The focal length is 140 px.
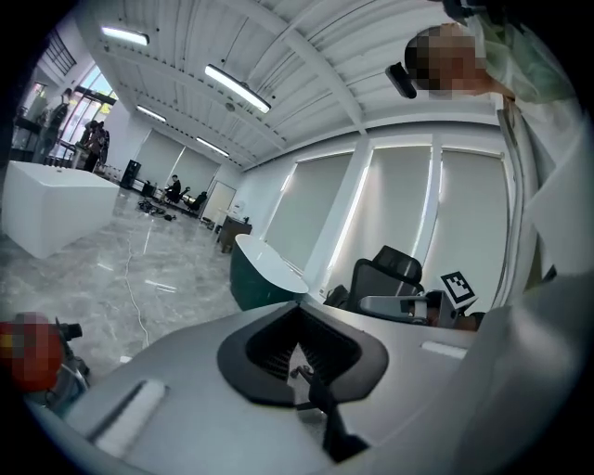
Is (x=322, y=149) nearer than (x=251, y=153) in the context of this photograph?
Yes

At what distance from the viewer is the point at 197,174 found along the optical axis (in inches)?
165.90

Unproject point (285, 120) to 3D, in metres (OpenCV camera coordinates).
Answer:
(-0.214, -2.260, 2.301)

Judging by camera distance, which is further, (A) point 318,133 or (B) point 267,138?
(B) point 267,138

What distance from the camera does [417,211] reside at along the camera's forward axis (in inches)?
45.34

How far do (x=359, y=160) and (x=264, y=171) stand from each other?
127.25 inches

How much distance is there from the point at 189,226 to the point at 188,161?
248.9 centimetres

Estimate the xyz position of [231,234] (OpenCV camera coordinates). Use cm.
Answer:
(-144.4, -0.9, 296.2)

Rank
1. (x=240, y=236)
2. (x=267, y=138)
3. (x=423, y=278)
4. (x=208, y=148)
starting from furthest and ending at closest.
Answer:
(x=208, y=148)
(x=267, y=138)
(x=240, y=236)
(x=423, y=278)

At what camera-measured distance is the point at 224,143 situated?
385.1 cm

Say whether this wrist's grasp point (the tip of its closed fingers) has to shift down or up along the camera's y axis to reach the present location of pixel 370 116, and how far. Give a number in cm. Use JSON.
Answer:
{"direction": "up", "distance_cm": 167.1}

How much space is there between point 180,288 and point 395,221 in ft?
7.756

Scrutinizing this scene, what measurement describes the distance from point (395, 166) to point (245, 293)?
2.285 meters

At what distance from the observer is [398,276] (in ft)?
2.635

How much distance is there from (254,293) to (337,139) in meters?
2.639

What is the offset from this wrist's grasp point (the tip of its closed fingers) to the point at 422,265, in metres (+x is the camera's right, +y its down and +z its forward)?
(1.100, 0.220, 0.856)

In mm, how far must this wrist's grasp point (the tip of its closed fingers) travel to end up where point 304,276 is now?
1654

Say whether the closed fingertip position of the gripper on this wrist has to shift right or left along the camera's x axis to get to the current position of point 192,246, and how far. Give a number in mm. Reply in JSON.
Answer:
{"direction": "left", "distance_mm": 2013}

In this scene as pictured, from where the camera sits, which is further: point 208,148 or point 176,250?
point 208,148

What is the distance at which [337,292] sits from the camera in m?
1.319

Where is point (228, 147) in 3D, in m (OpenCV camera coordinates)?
(-2.228, -2.902, 3.924)

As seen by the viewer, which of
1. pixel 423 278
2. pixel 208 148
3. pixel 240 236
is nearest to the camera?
pixel 423 278

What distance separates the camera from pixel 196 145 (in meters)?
3.988

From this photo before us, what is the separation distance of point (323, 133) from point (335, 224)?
172.6 cm

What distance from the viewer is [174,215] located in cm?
338.6

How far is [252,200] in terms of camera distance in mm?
3887

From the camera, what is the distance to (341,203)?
5.489 feet
